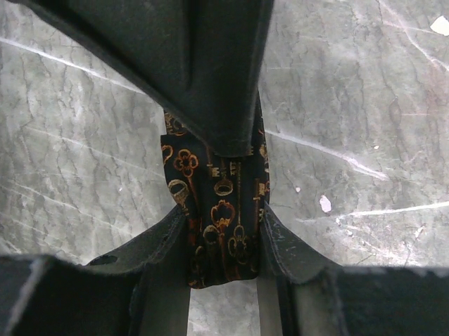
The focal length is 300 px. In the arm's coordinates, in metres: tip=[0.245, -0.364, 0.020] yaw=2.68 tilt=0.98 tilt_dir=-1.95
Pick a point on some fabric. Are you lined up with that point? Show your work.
Fabric: pixel (219, 185)
Going straight down, the gripper lands at: (228, 206)
Error right in the image ~ 0.001 m
Error up in the image ~ 0.008 m
Image right, in the arm's axes = (cos(yaw), sin(yaw)) = (cos(2.68), sin(2.68)) = (-0.895, 0.445)
Image up, in the arm's axes = (-sin(yaw), cos(yaw)) = (-0.445, -0.895)
Move = error right * image right + error up * image up = 0.001 * (-0.895, 0.445) + 0.008 * (-0.445, -0.895) = (-0.004, -0.007) m
Goal = tip + move = (0.245, -0.364) + (-0.004, -0.007) = (0.241, -0.371) m
Length of the move = sqrt((-0.004)**2 + (-0.007)**2) = 0.008 m
Lined up (within 0.02 m)? 0.008 < 0.02, so yes
